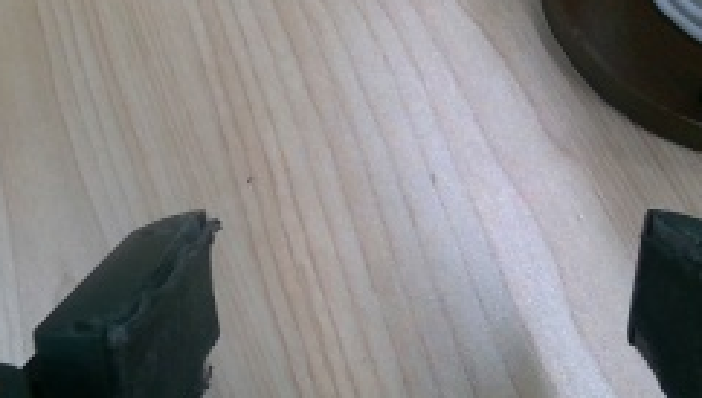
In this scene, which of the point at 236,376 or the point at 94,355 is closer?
the point at 94,355

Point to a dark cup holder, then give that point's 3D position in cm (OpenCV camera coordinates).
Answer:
(662, 88), at (7.6, -2.7, 15.1)

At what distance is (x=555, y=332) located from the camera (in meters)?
0.142

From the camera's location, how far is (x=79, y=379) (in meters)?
0.066

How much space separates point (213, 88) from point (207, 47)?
0.044 ft

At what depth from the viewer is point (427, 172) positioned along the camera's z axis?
0.160 m

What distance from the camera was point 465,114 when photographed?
6.48 inches

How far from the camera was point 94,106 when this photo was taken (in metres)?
0.175

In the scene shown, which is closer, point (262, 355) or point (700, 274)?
point (700, 274)

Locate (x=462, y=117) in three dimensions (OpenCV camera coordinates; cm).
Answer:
(2.9, -2.1, 16.4)

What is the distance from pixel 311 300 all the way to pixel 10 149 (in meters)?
0.093

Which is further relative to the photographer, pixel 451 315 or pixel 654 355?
pixel 451 315

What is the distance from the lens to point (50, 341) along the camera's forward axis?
0.216 ft

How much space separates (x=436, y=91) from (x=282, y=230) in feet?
0.180

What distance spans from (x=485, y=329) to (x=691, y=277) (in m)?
0.067

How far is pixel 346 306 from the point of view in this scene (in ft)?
0.487

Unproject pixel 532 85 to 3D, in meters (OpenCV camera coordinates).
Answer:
(0.048, -0.030, 0.166)

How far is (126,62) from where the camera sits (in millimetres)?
179
